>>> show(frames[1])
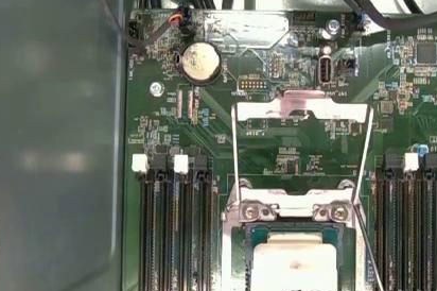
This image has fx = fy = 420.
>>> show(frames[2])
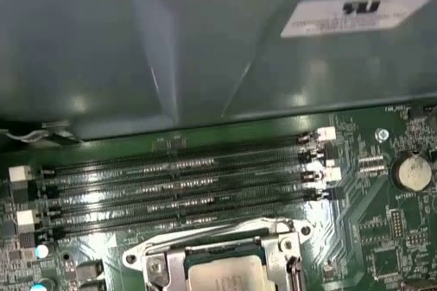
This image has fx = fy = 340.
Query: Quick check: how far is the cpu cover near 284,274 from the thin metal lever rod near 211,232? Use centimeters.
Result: About 4.4 centimeters.
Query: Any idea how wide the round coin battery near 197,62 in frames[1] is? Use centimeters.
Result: About 2.3 centimeters.
